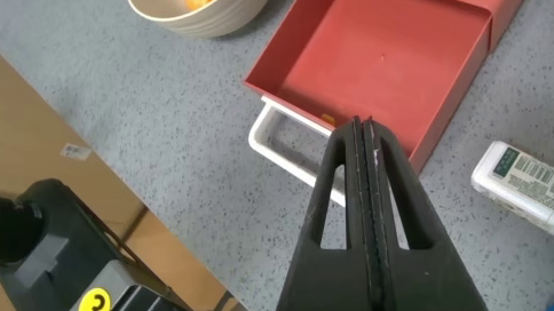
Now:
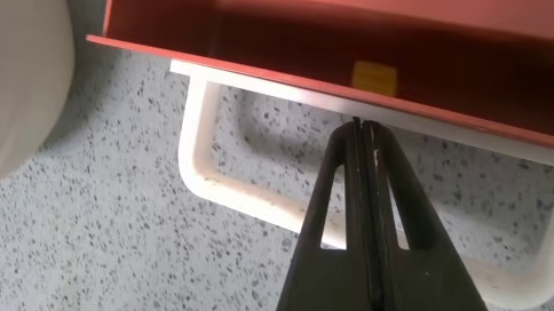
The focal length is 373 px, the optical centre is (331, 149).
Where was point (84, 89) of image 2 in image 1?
[260, 18]
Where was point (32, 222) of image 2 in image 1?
[203, 71]
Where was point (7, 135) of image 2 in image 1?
[243, 10]
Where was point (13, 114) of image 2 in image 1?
[249, 3]
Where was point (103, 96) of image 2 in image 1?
[268, 22]
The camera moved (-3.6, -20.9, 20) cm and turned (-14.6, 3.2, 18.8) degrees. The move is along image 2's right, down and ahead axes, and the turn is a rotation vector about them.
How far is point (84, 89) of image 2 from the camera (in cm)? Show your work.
Same point in image 1: (260, 18)
Lens distortion: small
With the camera's turn undone = (260, 18) rotated by (14.6, -3.2, -18.8) degrees = (167, -63)
Parallax in y = -63 - 89 = -152 px
Pixels from centre = -63 - 149 = -212 px
Depth = (focal length * move down - pixels from centre * move ahead) / parallax = (373 * (-20.9) - (-212) * 20) / (-152) = (-7795.7 - (-4240)) / (-152) = -3555.7 / (-152) = 23.4 cm
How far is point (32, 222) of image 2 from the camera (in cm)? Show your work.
Same point in image 1: (203, 71)
Lens distortion: small
With the camera's turn undone = (203, 71) rotated by (14.6, -3.2, -18.8) degrees = (132, 18)
Parallax in y = 18 - 222 = -204 px
Pixels from centre = 18 - 149 = -131 px
Depth = (focal length * move down - pixels from centre * move ahead) / parallax = (373 * (-20.9) - (-131) * 20) / (-204) = (-7795.7 - (-2620)) / (-204) = -5175.7 / (-204) = 25.4 cm
